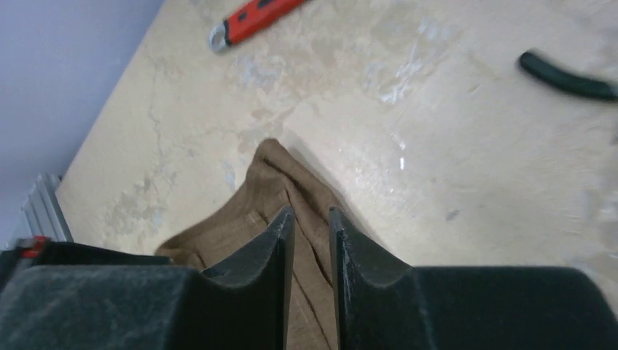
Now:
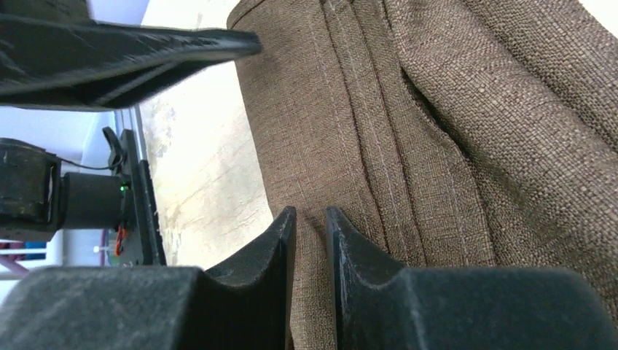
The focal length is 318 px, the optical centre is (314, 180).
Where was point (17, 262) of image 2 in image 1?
out of view
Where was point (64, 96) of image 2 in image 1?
moved
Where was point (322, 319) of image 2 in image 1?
out of view
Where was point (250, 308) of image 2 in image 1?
on the gripper
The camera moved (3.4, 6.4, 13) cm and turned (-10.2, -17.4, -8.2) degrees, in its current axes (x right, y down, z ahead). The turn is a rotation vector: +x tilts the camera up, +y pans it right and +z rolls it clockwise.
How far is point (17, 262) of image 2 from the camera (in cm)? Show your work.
Same point in image 1: out of view, so can't triangulate
Estimated depth ≈ 55.8 cm
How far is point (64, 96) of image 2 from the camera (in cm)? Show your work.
Same point in image 1: it moved, so can't triangulate
Estimated depth ≈ 12.4 cm
